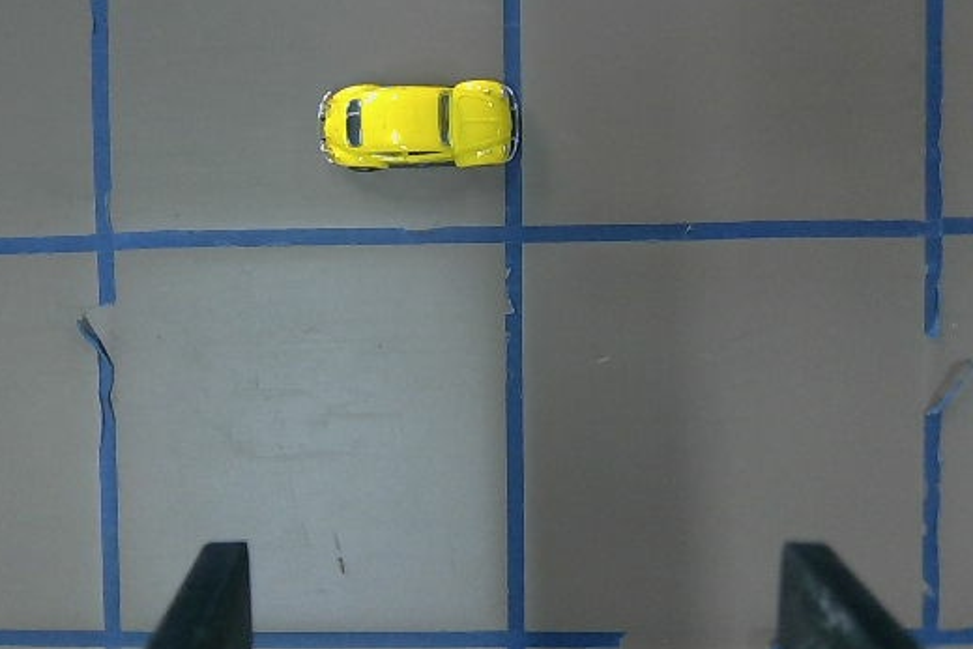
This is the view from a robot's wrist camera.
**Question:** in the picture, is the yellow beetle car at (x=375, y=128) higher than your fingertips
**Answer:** Yes.

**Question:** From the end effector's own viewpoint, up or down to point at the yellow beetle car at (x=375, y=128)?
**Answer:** Up.

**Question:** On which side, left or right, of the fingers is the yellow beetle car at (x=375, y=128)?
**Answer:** Left.

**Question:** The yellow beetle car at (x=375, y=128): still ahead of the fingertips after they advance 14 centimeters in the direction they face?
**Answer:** Yes.

